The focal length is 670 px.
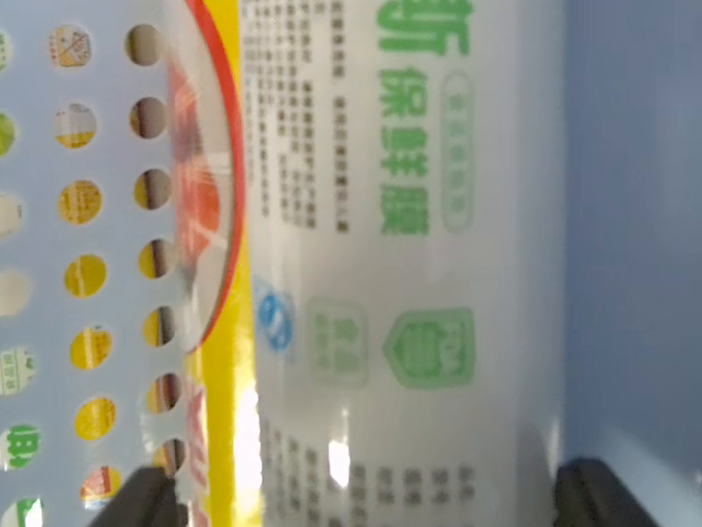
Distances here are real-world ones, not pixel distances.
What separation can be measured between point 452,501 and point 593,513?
0.056 feet

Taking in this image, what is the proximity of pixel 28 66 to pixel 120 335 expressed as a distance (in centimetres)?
5.7

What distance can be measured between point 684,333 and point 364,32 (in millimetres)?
66

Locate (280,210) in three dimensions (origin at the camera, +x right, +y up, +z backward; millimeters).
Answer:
(-9, 7, -87)

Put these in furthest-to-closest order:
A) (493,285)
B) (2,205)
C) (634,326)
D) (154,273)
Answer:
1. (154,273)
2. (2,205)
3. (634,326)
4. (493,285)

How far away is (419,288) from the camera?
8.2 centimetres

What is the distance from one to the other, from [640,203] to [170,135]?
9.2cm

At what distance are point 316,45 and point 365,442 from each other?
0.150 feet

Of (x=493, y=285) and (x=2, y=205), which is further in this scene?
(x=2, y=205)

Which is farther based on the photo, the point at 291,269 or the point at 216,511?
the point at 216,511

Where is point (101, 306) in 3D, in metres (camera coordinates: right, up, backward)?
(-0.054, -0.007, -0.149)

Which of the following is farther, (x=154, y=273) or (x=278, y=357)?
(x=154, y=273)

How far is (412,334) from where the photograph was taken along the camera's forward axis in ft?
0.273

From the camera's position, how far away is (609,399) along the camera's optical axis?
11.5cm

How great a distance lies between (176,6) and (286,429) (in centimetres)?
7.3

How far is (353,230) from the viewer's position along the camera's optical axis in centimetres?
8.1

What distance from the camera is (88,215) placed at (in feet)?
0.474

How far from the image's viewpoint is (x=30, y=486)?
0.151 metres

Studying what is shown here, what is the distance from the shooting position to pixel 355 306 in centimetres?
8.4

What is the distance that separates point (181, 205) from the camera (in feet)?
0.453

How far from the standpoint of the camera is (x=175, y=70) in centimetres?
12.8

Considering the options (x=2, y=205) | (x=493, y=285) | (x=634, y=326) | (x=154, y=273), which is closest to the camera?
(x=493, y=285)

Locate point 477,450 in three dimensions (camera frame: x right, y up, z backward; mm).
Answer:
(15, -20, -87)
